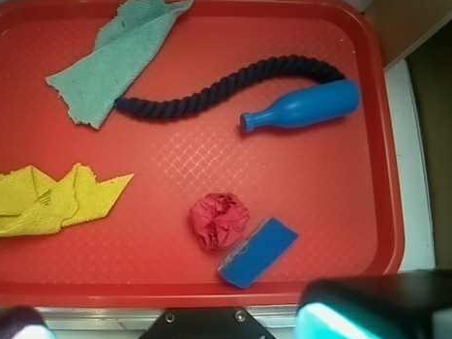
**Question:** Estimate the camera's range to the bright blue bottle toy.
**Answer:** 283 millimetres

**Question:** Between the teal cloth at (113, 57) and the red tray at (176, 155), what's the distance?
**Answer:** 112 millimetres

**Question:** Confirm or deny: the red crumpled cloth at (220, 219) is wider than 100 millimetres. Write 1 for yes and 0 for no.
**Answer:** 0

**Question:** Tell me how wide the blue sponge is.
**Answer:** 31 millimetres

**Question:** Quick check: how far is the blue sponge at (258, 253) from the crumpled yellow cloth at (31, 202)?
**Answer:** 200 millimetres

